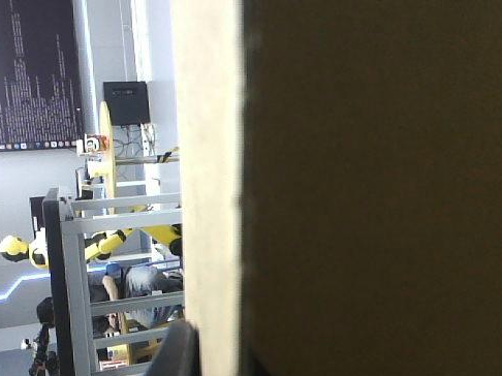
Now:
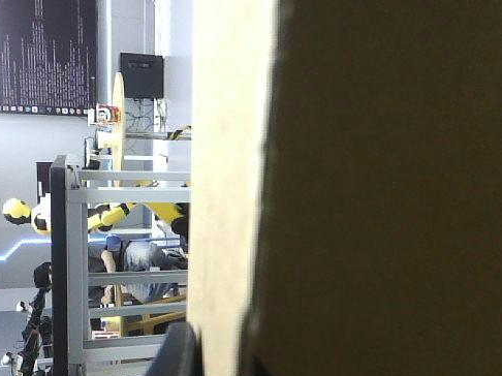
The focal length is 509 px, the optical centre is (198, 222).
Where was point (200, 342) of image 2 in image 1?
moved
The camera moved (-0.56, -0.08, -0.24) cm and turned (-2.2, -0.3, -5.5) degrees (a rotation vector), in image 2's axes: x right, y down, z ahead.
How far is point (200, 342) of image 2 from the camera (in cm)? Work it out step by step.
Match in image 1: it moved, so can't triangulate
Depth ≈ 10.5 cm
